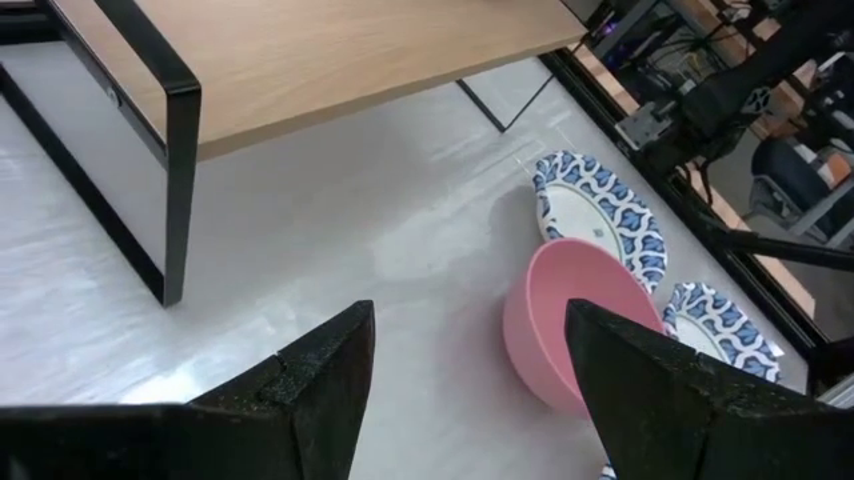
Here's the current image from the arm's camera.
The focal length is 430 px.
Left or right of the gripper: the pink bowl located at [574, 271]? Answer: right
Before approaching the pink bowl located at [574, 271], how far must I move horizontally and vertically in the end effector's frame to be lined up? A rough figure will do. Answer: 12 cm to the right / 10 cm down
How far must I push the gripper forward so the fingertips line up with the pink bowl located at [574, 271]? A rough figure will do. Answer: about 26 cm
